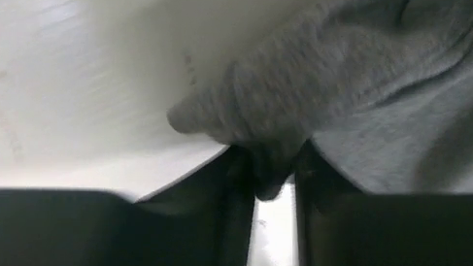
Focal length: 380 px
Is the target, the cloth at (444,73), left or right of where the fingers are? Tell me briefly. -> Pretty sure it's right.
